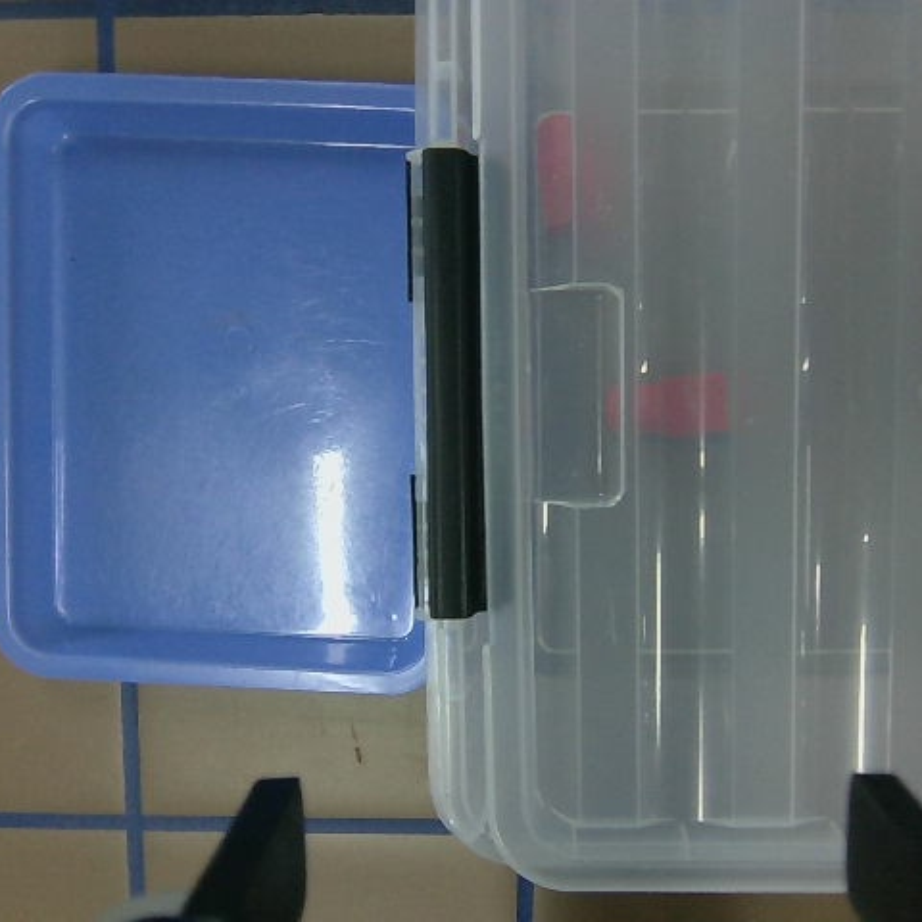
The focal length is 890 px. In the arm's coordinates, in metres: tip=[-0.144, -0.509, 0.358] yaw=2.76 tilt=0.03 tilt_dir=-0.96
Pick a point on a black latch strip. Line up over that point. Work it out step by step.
Black latch strip: at (450, 168)
Spot straight below the gripper: (549, 509)
Error right in the image: about -0.038 m
Error up in the image: about 0.152 m
Image right, in the arm's axes = (cos(yaw), sin(yaw)) = (cos(2.76), sin(2.76)) = (-0.928, 0.372)
Image up, in the arm's axes = (-sin(yaw), cos(yaw)) = (-0.372, -0.928)
Move = error right * image right + error up * image up = -0.038 * (-0.928, 0.372) + 0.152 * (-0.372, -0.928) = (-0.021, -0.155) m
New position = tip + move = (-0.144, -0.509) + (-0.021, -0.155) = (-0.165, -0.664) m
Length of the move = sqrt((-0.021)^2 + (-0.155)^2) = 0.156 m
Lined up to begin with (within 0.02 m)? 0.156 >= 0.02, so no
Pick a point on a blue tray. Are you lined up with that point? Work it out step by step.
Blue tray: at (202, 340)
Spot straight below the gripper: (549, 509)
Error right in the image: about -0.198 m
Error up in the image: about 0.098 m
Image right, in the arm's axes = (cos(yaw), sin(yaw)) = (cos(2.76), sin(2.76)) = (-0.928, 0.372)
Image up, in the arm's axes = (-sin(yaw), cos(yaw)) = (-0.372, -0.928)
Move = error right * image right + error up * image up = -0.198 * (-0.928, 0.372) + 0.098 * (-0.372, -0.928) = (0.147, -0.165) m
New position = tip + move = (-0.144, -0.509) + (0.147, -0.165) = (0.003, -0.674) m
Length of the move = sqrt(0.147^2 + (-0.165)^2) = 0.221 m
Lined up (within 0.02 m)? 0.221 >= 0.02, so no
